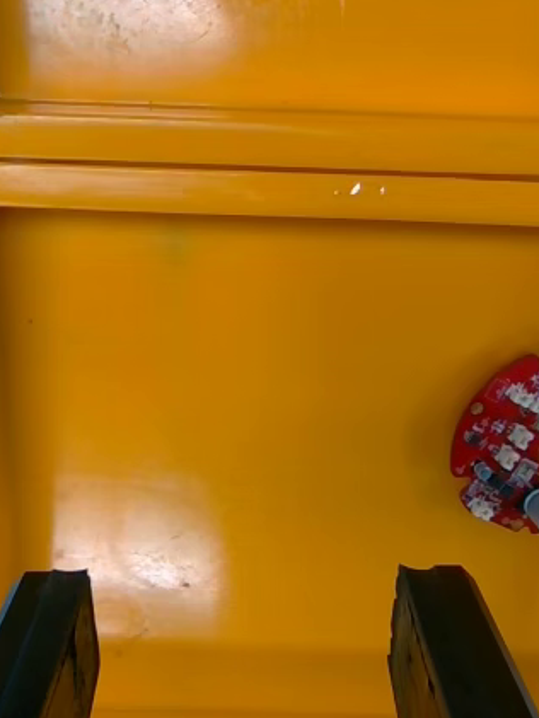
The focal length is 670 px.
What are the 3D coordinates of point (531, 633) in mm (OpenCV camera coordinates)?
(133, 139, 364)

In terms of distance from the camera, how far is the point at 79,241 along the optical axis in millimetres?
288

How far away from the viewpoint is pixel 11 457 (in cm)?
32.2

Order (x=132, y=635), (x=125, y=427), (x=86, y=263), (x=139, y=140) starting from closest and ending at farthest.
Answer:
(x=139, y=140) → (x=86, y=263) → (x=125, y=427) → (x=132, y=635)

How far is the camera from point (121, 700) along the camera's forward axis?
371 millimetres

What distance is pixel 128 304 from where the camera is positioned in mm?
298

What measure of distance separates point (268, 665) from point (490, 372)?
19.0 centimetres

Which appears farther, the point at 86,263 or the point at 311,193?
the point at 86,263

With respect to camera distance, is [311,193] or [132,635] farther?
[132,635]

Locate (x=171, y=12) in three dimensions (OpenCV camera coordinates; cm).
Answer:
(-4.0, -14.1, 25.7)

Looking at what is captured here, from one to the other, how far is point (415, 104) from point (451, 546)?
0.697ft

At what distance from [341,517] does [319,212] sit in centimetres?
17.0

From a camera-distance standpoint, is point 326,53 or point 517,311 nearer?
point 326,53

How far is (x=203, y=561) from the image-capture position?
34.5cm

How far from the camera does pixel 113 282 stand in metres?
0.294

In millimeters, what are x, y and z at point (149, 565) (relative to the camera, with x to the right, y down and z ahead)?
(-60, 101, 345)

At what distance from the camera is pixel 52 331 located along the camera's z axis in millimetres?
302

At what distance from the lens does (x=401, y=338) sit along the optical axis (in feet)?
1.006

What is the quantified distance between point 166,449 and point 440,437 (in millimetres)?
129

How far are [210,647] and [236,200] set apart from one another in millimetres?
245

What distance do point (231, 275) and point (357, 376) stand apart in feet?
0.244

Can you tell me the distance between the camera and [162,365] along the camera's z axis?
30.8cm

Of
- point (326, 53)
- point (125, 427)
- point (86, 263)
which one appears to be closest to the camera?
point (326, 53)
